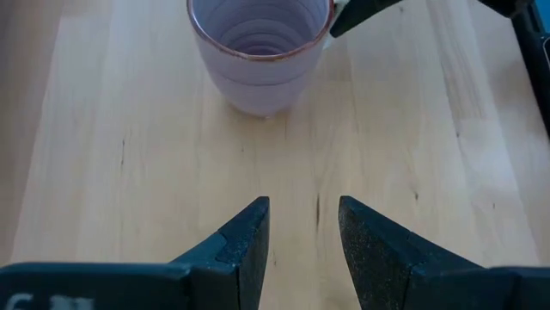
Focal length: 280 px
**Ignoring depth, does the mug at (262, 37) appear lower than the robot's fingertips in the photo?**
no

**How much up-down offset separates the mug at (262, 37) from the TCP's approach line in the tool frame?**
up: 7.0 cm

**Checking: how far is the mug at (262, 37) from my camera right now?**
22.9 cm

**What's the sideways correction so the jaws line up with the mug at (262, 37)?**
left: 2.3 cm

